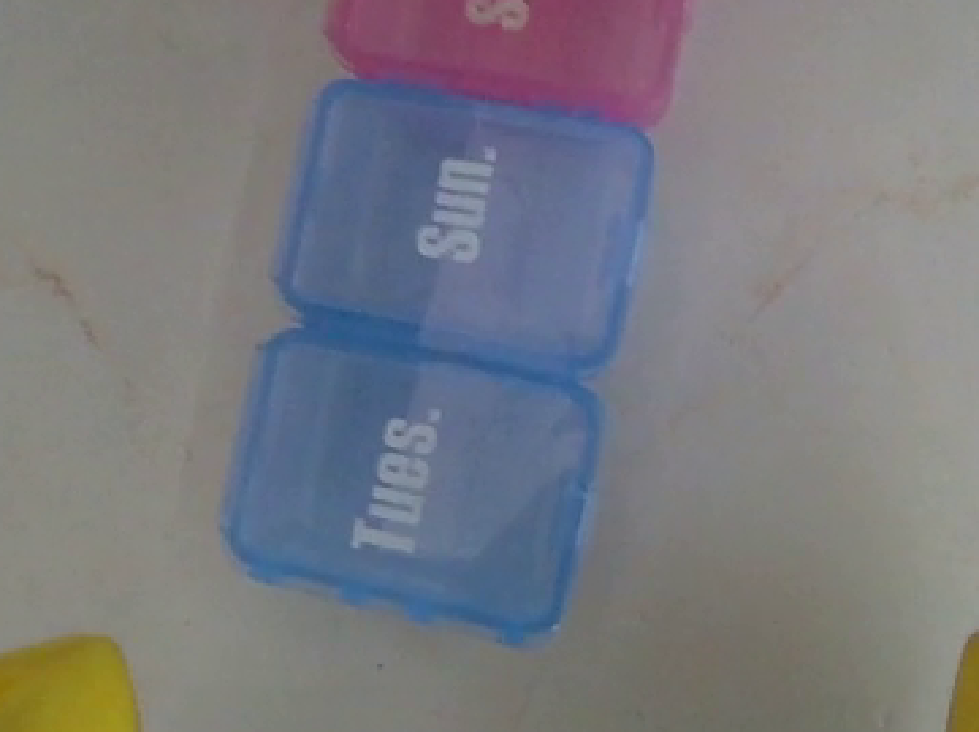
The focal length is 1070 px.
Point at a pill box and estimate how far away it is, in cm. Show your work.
Pixel: (405, 478)
Edge pixels: (237, 446), (584, 523)
Size in the image = √((584 − 237)² + (523 − 446)²) = 355 px
True size ≈ 3.9 cm
Distance = focal length × true size / size in the image = 1070 × 3.9 / 355 = 11.8 cm
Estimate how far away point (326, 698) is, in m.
0.137
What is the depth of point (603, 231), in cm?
11.3
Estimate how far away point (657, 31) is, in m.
0.115
